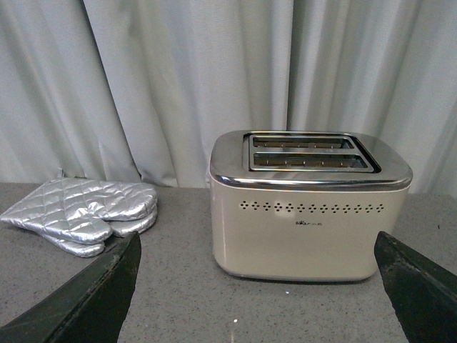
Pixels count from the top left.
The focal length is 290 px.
Q: teleop check: sideways distance from claw to the toaster at pixel (303, 201), in cm? Use signs: + is left.
A: -7.7
Q: Along the gripper's pointing direction, would the toaster at pixel (303, 201) lie beyond a 30 centimeters advance?
A: no
